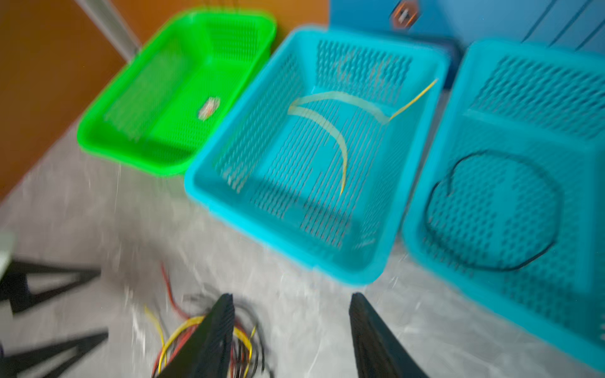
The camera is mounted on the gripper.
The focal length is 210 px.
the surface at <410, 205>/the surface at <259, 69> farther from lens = surface at <259, 69>
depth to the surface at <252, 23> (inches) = 18.2
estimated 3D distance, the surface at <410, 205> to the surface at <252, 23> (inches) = 18.7
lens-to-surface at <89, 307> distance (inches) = 13.1
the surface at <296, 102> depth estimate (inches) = 17.5
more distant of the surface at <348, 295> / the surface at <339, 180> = surface at <339, 180>
